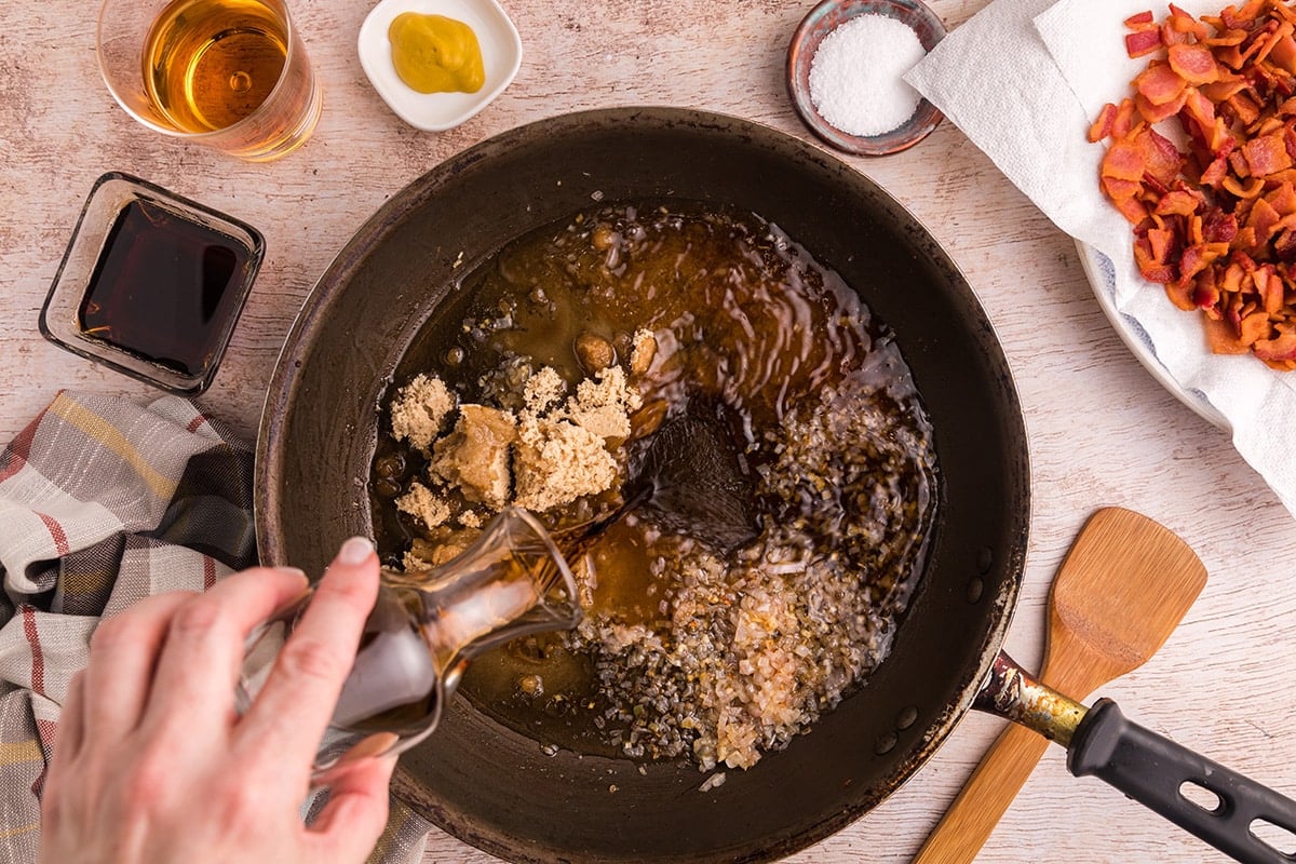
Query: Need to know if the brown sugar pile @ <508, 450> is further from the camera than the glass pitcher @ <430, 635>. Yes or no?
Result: yes
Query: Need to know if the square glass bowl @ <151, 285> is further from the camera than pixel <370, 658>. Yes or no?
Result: yes
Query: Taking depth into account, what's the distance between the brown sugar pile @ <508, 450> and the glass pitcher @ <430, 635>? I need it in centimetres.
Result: 11.9 centimetres
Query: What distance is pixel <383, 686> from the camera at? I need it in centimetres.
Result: 35.6 centimetres
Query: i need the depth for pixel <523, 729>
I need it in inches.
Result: 19.7 inches
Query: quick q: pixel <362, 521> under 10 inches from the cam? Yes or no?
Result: no
